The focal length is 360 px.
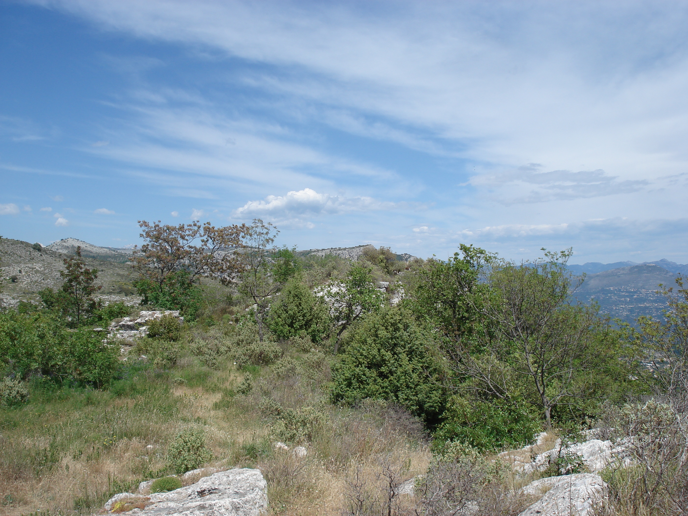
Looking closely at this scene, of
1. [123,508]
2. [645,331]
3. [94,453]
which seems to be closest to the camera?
[123,508]

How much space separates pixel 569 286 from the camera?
13398 mm

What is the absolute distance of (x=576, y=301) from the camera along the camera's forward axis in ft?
52.7

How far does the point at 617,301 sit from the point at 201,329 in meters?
39.4

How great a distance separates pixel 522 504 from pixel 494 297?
9.67 m

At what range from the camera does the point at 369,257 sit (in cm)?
4206

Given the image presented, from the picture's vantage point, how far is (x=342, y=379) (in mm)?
11430

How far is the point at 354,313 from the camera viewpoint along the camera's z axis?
19.1 metres

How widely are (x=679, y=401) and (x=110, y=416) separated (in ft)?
34.6

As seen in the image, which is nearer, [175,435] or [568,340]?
[175,435]

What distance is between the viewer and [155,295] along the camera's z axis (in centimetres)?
2264

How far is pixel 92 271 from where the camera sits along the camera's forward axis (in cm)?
1922

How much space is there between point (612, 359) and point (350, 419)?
1021 centimetres

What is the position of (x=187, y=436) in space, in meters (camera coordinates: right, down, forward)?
(-2.69, 3.07, 6.11)

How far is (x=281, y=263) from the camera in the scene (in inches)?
1139

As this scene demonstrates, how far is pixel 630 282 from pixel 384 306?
182 feet

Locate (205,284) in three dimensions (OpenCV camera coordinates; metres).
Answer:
(-10.45, 1.99, 26.81)

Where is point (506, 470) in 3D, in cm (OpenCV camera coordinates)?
(229, 300, 502)

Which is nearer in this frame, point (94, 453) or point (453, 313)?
point (94, 453)

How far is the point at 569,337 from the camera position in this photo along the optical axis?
34.7ft

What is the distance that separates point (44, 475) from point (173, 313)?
47.4 feet

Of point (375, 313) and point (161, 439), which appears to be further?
point (375, 313)

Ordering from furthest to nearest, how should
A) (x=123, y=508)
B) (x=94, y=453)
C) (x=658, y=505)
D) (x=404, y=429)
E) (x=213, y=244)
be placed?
(x=213, y=244)
(x=404, y=429)
(x=94, y=453)
(x=123, y=508)
(x=658, y=505)
